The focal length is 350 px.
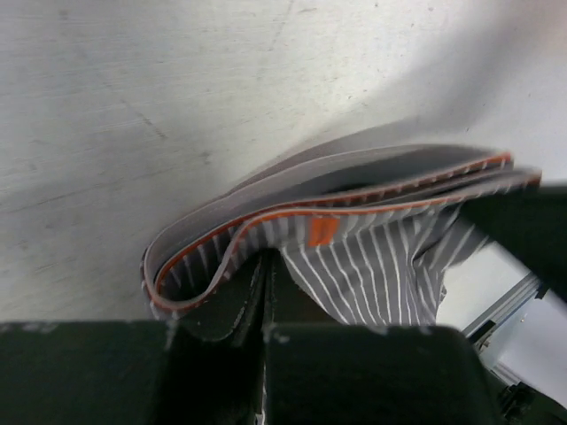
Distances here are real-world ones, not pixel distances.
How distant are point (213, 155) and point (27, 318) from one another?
0.076m

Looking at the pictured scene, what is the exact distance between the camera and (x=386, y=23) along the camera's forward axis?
0.450 ft

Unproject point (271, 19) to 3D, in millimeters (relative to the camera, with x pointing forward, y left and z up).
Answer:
(109, 3, 62)

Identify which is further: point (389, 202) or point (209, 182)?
point (389, 202)

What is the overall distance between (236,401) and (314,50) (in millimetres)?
112

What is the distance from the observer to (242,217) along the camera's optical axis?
0.422ft

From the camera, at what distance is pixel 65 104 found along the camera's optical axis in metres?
0.086

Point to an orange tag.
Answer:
(322, 232)

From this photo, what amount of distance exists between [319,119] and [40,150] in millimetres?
95

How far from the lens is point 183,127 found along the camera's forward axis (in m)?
0.107

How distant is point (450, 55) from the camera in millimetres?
171

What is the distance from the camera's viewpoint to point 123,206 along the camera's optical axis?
10.7 cm

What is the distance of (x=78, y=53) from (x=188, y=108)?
3.1 centimetres

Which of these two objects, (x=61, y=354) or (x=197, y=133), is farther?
(x=197, y=133)

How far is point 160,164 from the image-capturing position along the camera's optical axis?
0.108 metres

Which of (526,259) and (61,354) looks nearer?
(61,354)

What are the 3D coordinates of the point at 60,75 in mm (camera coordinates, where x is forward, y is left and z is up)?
(83, 53, 34)

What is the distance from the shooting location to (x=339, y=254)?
17.5 cm
